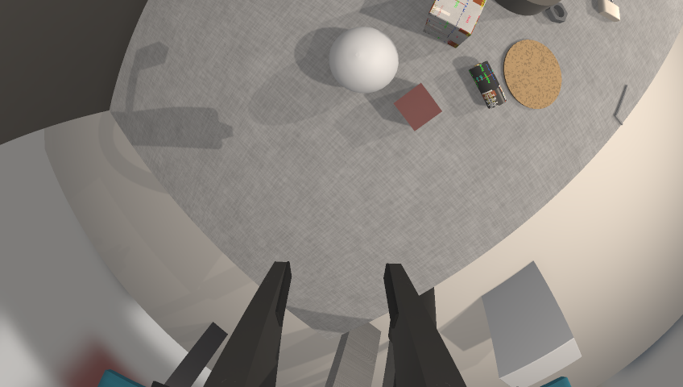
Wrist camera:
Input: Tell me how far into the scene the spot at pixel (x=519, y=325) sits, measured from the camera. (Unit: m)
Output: 0.899 m
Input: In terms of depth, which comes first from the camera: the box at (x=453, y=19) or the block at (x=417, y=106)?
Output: The box
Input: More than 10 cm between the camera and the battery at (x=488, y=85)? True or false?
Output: True
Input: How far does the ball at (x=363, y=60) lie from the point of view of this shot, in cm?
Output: 20.9 cm
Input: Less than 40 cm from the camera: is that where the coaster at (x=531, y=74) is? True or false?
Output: True
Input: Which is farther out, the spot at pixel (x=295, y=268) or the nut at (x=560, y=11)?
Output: The spot at pixel (x=295, y=268)
